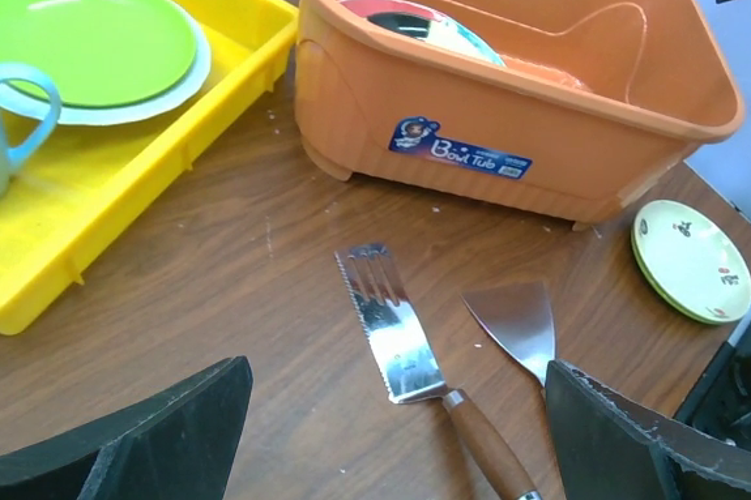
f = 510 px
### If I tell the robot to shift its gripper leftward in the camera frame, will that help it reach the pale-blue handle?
yes

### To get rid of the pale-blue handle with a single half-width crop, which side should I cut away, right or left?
left

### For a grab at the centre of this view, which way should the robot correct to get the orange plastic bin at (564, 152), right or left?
right

